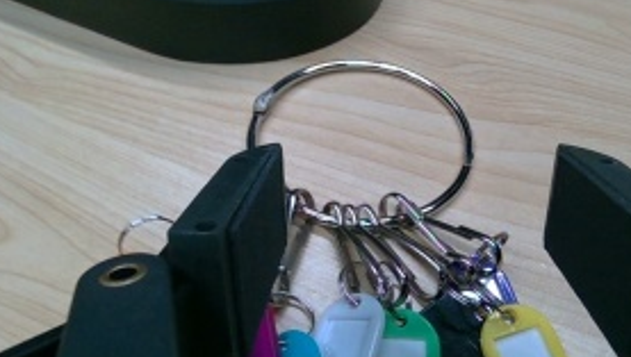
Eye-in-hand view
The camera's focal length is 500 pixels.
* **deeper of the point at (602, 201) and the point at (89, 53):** The point at (89, 53).
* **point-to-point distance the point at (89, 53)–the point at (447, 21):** 166 mm.
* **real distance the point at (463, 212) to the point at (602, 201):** 91 mm.
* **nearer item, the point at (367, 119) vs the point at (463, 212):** The point at (463, 212).
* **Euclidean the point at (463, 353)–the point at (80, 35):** 210 mm.
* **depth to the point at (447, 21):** 242 mm.
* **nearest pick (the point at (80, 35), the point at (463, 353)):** The point at (463, 353).
